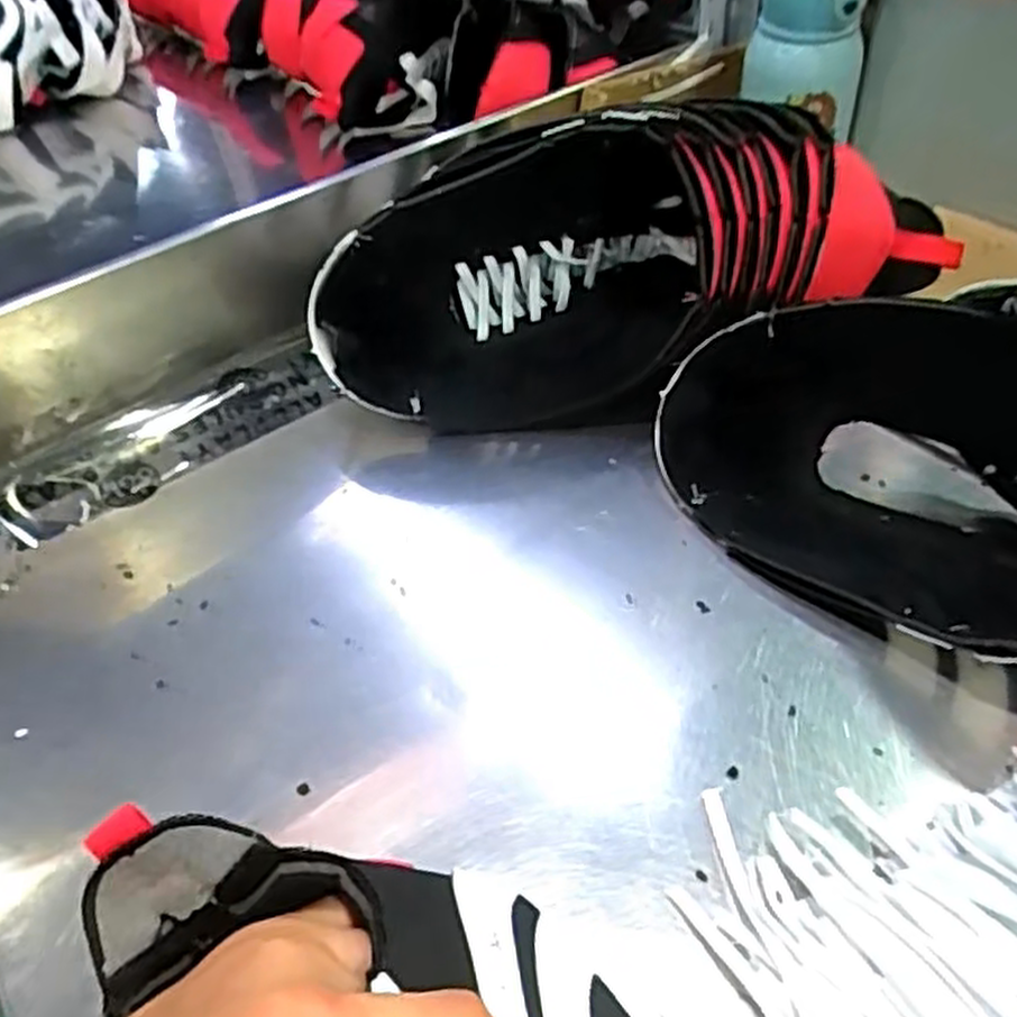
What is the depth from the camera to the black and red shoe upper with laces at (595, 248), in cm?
52.1
